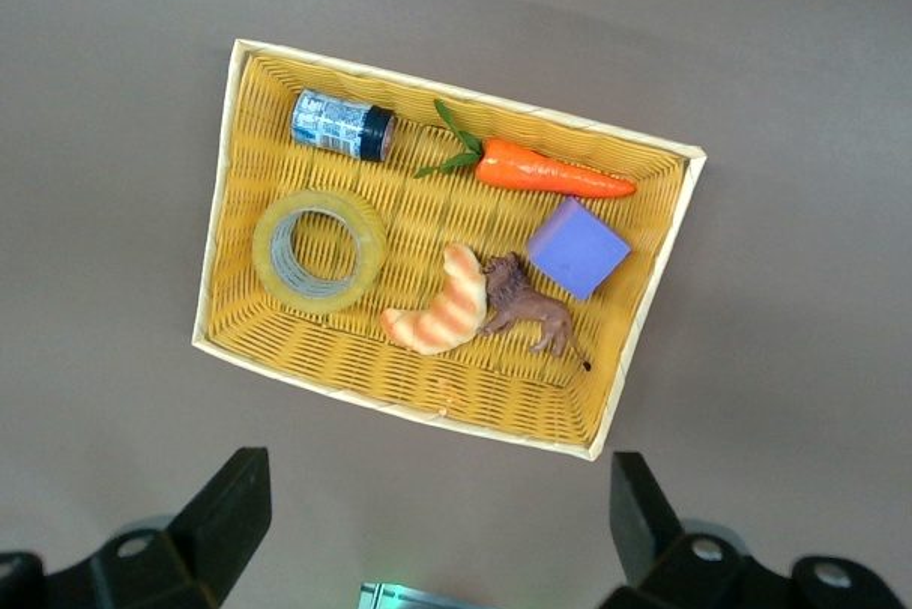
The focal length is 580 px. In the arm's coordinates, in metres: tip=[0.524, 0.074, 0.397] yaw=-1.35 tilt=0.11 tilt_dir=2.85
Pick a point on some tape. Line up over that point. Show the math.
Tape: pixel (298, 289)
Going straight down, the gripper lands at: (492, 226)
Error right in the image ~ -0.176 m
Error up in the image ~ -0.051 m
Image right, in the arm's axes = (cos(yaw), sin(yaw)) = (cos(-1.35), sin(-1.35)) = (0.219, -0.976)
Image up, in the arm's axes = (-sin(yaw), cos(yaw)) = (0.976, 0.219)
Move = error right * image right + error up * image up = -0.176 * (0.219, -0.976) + (-0.051) * (0.976, 0.219) = (-0.088, 0.161) m
Goal = tip + move = (0.524, 0.074) + (-0.088, 0.161) = (0.436, 0.235) m
Distance to move = sqrt((-0.088)**2 + 0.161**2) = 0.183 m
Lined up to begin with (within 0.02 m)? 0.183 >= 0.02, so no
